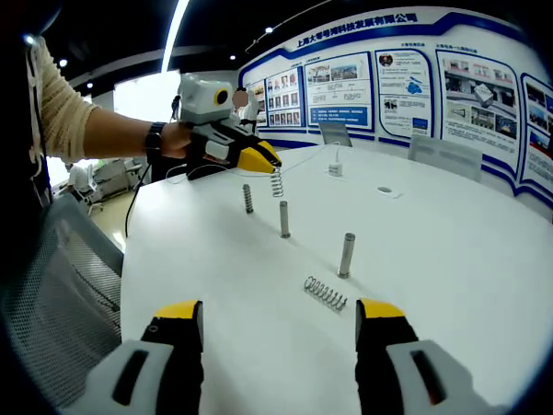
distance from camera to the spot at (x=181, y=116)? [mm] 249 mm.
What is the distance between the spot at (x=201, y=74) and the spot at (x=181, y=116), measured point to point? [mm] 4817 mm.
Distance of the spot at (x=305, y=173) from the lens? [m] 0.610 m.
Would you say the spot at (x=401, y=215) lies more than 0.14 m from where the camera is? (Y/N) Y.
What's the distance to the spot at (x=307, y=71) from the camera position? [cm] 240.9 cm.
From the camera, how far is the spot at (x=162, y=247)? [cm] 29.0 cm.
